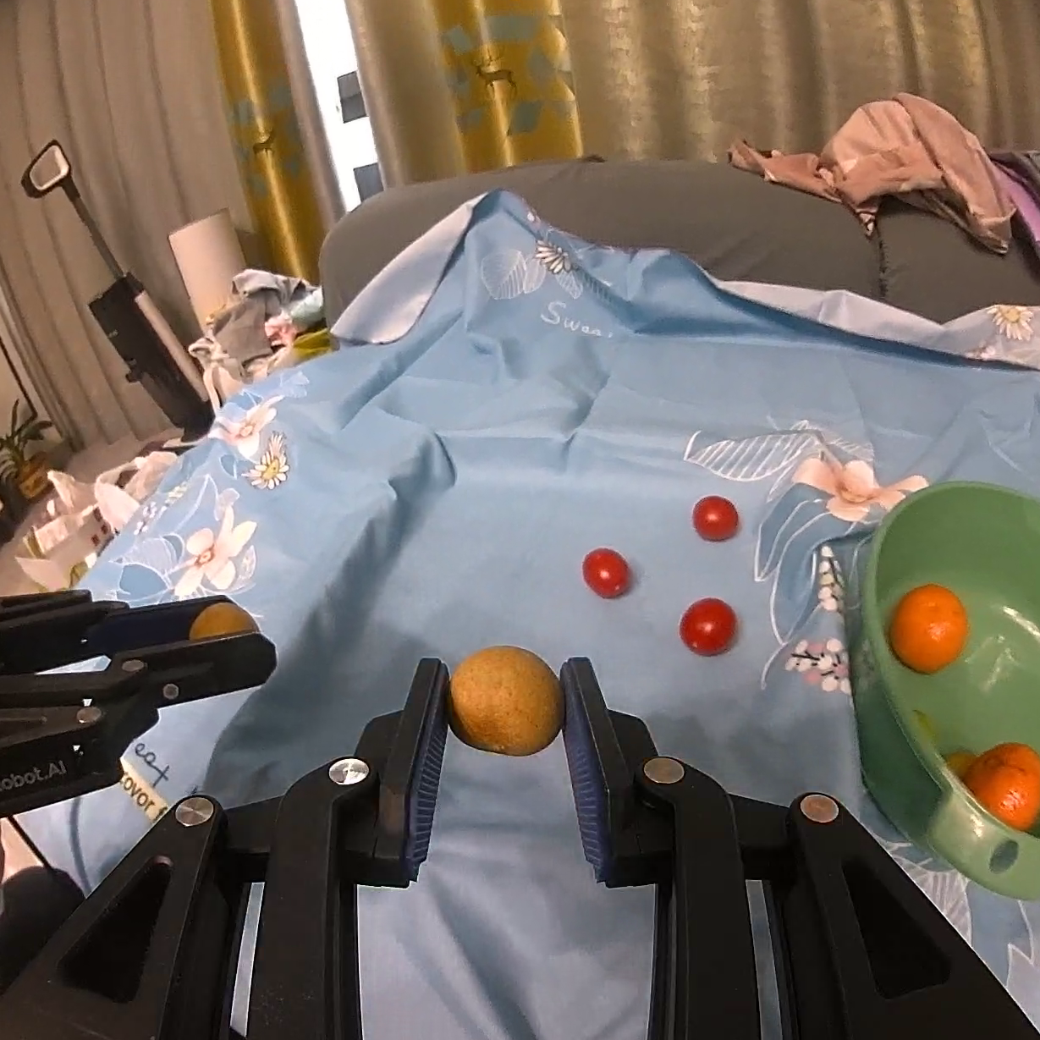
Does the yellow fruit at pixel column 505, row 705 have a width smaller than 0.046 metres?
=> Yep
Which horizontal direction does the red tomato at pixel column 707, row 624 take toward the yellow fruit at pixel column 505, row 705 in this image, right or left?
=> Left
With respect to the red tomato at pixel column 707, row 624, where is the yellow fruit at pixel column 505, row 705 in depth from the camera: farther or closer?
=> Closer
